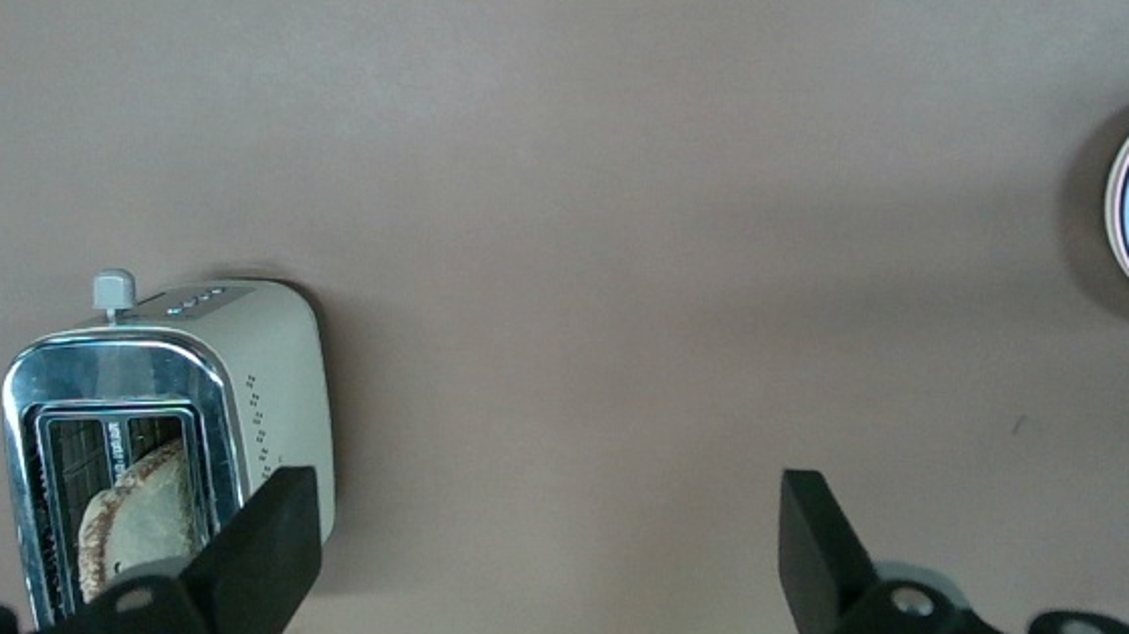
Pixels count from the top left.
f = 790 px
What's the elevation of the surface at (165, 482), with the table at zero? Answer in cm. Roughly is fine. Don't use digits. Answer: seventeen centimetres
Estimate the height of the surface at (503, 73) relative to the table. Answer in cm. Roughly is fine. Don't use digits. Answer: zero centimetres
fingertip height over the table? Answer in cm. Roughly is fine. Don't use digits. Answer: fifty-one centimetres
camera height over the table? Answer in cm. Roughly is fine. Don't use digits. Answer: sixty-six centimetres
